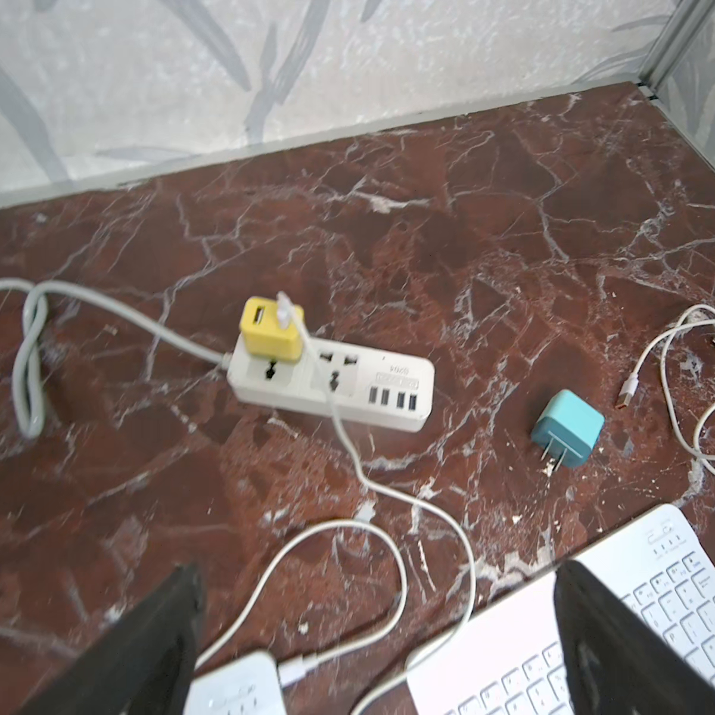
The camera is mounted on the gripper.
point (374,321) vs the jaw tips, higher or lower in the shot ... higher
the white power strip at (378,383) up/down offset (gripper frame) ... down 7.2 cm
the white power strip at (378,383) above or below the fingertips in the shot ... above
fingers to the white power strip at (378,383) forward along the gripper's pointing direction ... 20.8 cm
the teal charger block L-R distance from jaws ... right 15.2 cm
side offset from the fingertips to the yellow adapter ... left 7.4 cm
